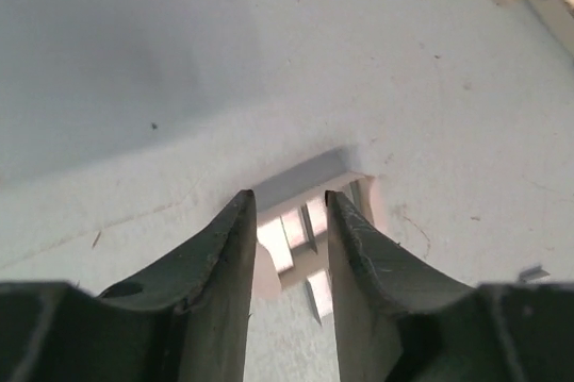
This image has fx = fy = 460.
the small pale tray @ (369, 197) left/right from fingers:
right by 3.6 cm
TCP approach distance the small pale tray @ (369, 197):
3.4 cm
